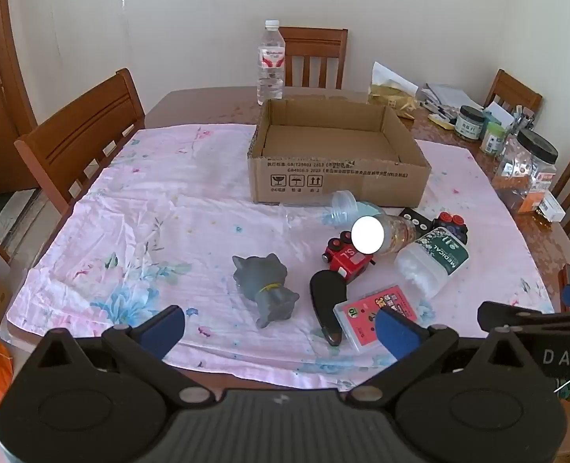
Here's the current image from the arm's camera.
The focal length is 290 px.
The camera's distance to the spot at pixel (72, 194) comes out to 48 cm.
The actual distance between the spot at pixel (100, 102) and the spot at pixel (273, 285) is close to 63 cm.
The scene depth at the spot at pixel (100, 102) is 55 cm.
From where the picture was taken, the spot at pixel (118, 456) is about 3 cm away.
